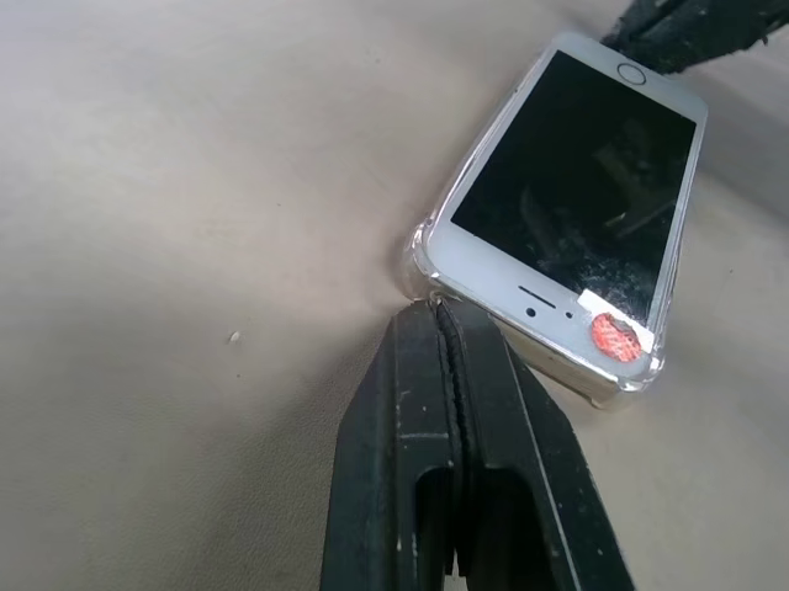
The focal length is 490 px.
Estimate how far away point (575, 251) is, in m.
0.116
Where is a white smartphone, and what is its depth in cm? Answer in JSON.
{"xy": [555, 230], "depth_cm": 11.7}
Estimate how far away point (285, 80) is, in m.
0.132
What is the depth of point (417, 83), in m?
0.144
